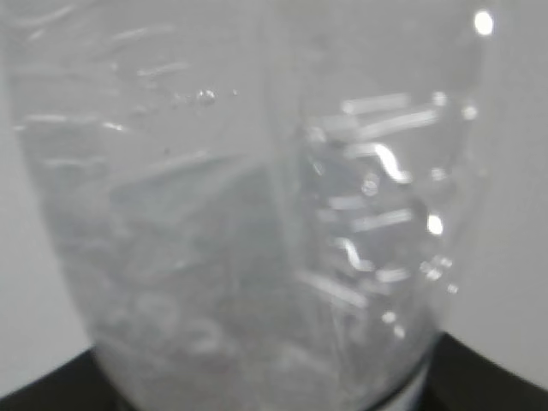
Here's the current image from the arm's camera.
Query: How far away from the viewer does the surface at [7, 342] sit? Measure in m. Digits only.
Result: 0.20
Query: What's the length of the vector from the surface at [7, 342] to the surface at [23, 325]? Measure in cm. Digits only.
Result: 1
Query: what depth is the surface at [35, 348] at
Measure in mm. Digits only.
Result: 205
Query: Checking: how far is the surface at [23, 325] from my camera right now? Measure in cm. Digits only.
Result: 21
